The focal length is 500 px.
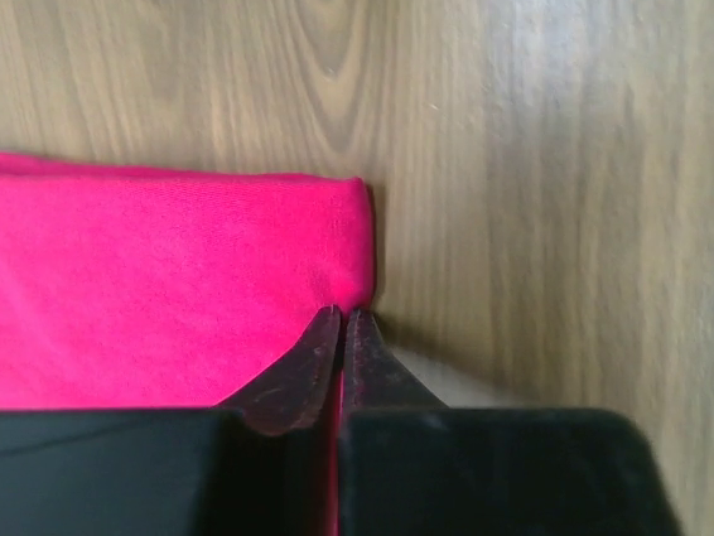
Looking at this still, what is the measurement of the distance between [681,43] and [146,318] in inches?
7.61

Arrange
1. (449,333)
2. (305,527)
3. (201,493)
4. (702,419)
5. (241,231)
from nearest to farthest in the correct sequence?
(201,493), (305,527), (702,419), (449,333), (241,231)

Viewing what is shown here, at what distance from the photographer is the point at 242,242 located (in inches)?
6.34

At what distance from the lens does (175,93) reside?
170 mm

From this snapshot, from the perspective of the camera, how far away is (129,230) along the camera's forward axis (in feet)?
0.604

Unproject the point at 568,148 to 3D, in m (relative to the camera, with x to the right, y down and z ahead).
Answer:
(0.048, -0.027, 0.111)

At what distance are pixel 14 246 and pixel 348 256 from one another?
6.78 inches

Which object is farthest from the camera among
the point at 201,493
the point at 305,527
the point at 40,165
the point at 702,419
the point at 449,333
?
the point at 40,165

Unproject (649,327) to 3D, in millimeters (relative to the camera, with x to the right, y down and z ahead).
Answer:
(67, 14, 111)

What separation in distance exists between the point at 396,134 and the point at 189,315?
10.6cm

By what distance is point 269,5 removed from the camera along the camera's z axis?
0.468 ft

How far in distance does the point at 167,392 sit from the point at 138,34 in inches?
5.53

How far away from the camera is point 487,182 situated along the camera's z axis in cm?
12.2

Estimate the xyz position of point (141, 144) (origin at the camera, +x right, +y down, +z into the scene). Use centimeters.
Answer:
(-8.1, -4.6, 18.6)

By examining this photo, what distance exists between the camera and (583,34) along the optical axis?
0.104 m

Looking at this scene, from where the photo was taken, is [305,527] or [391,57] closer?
[305,527]

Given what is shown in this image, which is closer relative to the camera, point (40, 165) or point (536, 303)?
point (536, 303)

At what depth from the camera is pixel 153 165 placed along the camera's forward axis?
0.607ft

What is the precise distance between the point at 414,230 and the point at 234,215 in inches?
2.38

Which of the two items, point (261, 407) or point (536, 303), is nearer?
point (261, 407)

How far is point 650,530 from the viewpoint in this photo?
2.9cm

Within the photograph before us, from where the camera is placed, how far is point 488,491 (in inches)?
1.19

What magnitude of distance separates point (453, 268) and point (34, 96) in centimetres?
20.0
